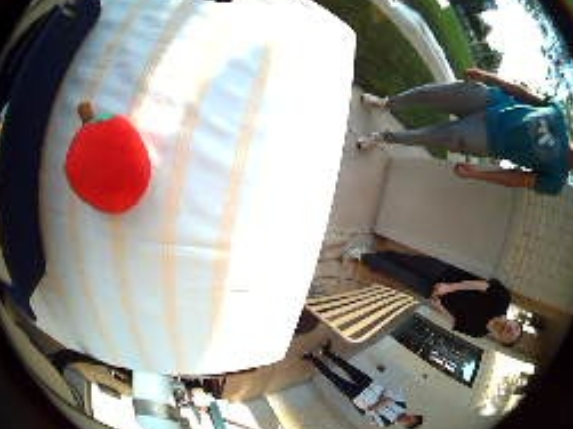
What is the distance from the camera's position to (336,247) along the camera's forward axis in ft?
4.807

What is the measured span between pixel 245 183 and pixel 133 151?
123mm

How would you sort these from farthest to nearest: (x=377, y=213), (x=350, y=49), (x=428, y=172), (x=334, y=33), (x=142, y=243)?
(x=377, y=213) → (x=428, y=172) → (x=350, y=49) → (x=334, y=33) → (x=142, y=243)

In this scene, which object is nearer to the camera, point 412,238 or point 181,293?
point 181,293

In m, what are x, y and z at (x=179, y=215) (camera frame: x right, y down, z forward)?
(-0.118, 0.005, 0.173)

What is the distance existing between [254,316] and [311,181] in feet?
0.757

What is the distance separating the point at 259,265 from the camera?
239mm

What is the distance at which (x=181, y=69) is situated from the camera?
0.125 meters

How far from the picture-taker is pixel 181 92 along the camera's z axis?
134mm

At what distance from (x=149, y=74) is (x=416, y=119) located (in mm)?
2376

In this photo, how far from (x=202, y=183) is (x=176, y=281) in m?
0.129

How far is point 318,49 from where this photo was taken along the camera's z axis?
18.5 cm

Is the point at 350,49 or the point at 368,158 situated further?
the point at 368,158

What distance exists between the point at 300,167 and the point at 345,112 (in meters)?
0.126

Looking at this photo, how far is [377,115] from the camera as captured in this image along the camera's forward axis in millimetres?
1302

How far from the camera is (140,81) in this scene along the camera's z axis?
0.355 feet

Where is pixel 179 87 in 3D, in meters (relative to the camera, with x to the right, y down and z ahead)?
(-0.115, -0.130, 0.131)

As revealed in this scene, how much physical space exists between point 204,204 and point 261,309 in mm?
191

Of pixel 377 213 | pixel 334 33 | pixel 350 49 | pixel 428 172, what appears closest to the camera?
pixel 334 33

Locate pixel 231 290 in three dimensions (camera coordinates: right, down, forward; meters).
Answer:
(-0.075, 0.109, 0.231)

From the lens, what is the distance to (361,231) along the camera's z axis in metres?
1.577

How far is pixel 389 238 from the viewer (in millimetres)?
1622

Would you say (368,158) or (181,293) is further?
(368,158)
